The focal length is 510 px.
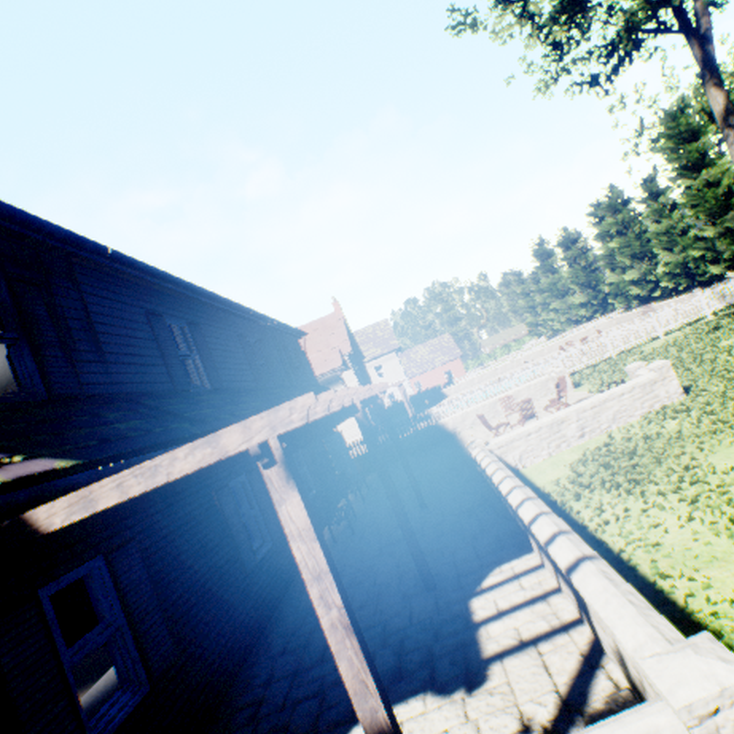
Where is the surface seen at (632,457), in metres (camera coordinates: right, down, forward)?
(5.16, 1.74, 9.63)

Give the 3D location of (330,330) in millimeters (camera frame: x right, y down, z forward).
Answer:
(-3055, -3267, 44424)

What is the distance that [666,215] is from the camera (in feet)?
125

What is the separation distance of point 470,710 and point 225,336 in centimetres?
1073

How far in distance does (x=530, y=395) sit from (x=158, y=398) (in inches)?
685

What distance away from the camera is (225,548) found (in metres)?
9.14

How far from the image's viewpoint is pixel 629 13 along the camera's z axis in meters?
13.2

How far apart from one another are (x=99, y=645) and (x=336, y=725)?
104 inches

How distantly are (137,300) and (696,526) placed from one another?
32.0 feet

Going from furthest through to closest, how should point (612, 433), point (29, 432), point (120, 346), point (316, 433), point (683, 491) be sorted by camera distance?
point (612, 433)
point (120, 346)
point (683, 491)
point (29, 432)
point (316, 433)

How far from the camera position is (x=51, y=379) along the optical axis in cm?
654

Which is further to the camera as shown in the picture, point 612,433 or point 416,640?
point 612,433

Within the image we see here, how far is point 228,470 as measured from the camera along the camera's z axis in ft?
34.5

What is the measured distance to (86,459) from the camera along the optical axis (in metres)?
4.64

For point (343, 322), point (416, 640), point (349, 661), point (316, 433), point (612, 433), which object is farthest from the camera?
point (343, 322)

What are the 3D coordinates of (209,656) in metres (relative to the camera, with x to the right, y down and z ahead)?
(-2.15, 4.00, 7.49)

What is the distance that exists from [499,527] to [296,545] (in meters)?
6.78

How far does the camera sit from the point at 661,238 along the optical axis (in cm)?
3845

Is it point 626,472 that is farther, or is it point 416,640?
point 626,472

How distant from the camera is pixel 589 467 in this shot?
10.2m

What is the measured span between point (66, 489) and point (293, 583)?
27.0 feet

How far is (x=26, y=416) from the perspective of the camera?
5438 mm

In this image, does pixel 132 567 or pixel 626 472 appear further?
pixel 626 472
